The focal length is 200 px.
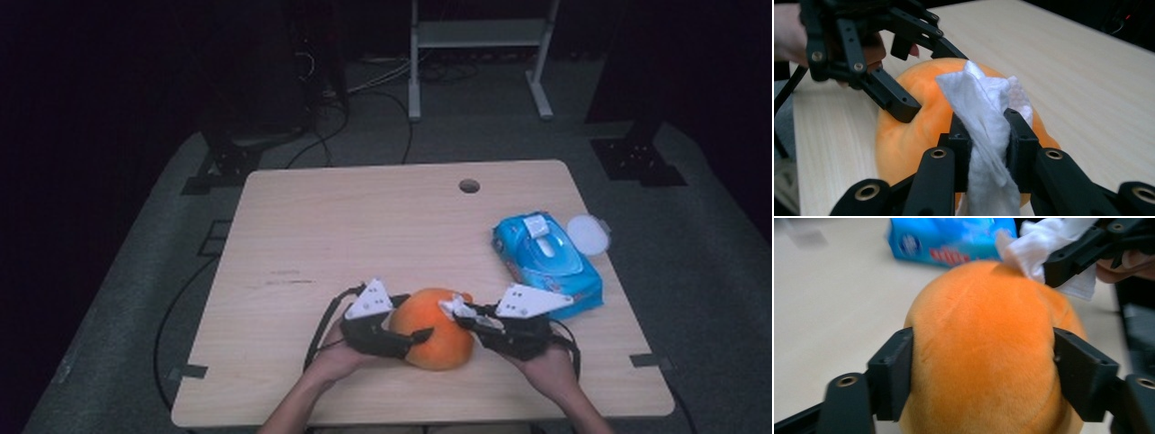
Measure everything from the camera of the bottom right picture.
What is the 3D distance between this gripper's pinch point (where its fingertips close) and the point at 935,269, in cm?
22.9

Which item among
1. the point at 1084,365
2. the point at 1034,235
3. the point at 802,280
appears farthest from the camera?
the point at 802,280

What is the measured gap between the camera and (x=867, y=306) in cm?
23.4

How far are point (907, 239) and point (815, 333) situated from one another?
17.7 cm

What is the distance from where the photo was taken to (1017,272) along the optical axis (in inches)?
4.23

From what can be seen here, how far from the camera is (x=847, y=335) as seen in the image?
7.89 inches

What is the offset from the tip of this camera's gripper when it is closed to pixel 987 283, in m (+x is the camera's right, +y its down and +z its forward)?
(0.001, -0.028, -0.019)

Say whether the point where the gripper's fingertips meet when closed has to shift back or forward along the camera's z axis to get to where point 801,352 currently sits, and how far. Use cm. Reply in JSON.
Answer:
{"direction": "forward", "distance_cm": 6.7}

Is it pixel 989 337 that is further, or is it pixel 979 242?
pixel 979 242

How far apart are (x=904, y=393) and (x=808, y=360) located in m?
0.153

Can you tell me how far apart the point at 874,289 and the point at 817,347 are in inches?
4.06

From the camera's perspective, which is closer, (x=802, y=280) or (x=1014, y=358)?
(x=1014, y=358)

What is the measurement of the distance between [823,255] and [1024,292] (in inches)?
13.81

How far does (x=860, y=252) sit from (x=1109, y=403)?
1.249 ft

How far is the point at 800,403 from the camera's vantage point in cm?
14.8

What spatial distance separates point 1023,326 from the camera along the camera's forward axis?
83 millimetres

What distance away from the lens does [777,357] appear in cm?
17.5

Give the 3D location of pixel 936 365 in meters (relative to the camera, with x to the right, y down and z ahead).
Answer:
(-0.012, 0.016, 0.079)

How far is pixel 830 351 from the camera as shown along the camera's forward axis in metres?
0.184

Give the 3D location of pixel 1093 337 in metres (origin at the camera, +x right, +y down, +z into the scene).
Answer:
(0.157, 0.013, 0.236)

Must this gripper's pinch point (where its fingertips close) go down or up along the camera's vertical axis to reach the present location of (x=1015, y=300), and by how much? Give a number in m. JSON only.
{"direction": "up", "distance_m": 0.019}

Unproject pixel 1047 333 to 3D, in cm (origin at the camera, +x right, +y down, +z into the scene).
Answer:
(3.8, 0.3, 8.8)

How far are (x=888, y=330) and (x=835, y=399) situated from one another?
16.5 centimetres

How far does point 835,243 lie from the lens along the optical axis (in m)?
0.346

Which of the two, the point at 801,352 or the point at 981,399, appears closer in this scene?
the point at 981,399

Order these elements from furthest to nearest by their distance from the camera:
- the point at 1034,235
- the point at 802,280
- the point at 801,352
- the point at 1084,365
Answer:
the point at 802,280 → the point at 801,352 → the point at 1034,235 → the point at 1084,365

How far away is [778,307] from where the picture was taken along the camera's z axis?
219mm
